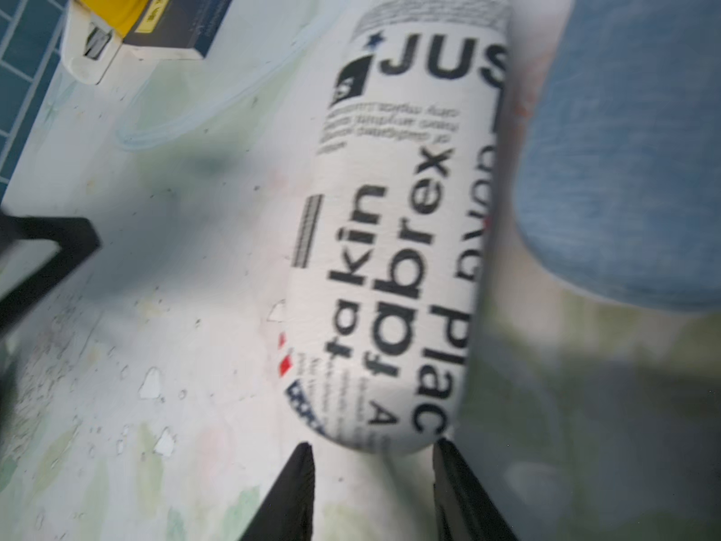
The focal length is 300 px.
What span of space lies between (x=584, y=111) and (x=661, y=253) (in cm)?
3.8

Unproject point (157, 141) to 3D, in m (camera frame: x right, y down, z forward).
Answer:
(-0.170, -0.100, 0.261)

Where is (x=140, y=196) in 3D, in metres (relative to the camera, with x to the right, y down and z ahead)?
(-0.176, -0.055, 0.251)

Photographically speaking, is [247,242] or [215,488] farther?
[247,242]

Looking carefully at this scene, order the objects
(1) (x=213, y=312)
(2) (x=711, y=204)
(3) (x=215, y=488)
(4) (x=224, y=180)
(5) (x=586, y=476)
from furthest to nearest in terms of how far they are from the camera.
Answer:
(4) (x=224, y=180), (1) (x=213, y=312), (3) (x=215, y=488), (5) (x=586, y=476), (2) (x=711, y=204)

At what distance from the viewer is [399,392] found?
0.258 feet

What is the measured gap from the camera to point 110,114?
32.9 cm

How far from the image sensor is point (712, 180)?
60mm

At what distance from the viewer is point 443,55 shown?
9.7cm

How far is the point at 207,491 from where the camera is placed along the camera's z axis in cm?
14.5

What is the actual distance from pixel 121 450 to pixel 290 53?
0.824 feet

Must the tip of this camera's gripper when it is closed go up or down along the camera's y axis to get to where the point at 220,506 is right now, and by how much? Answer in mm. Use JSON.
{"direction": "down", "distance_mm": 48}

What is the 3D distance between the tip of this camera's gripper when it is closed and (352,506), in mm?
33

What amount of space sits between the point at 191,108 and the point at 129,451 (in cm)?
22.8

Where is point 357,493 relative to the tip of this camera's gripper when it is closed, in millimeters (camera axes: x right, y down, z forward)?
(-4, 24, 17)

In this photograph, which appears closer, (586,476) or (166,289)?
(586,476)

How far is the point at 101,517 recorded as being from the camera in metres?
0.177

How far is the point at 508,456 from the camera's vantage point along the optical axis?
0.092 m

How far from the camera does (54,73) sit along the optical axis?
48.3 cm

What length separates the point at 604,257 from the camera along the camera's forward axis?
7.0cm

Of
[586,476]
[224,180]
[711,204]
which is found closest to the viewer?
[711,204]

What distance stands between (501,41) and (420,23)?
0.089ft

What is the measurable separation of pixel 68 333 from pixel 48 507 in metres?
0.114

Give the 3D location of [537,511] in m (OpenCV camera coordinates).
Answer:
(0.051, 0.065, 0.085)

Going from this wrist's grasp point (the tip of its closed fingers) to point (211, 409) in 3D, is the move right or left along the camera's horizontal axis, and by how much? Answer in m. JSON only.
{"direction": "left", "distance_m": 0.080}

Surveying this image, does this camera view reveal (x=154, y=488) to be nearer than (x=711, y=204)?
No

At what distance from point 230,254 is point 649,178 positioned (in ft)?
0.592
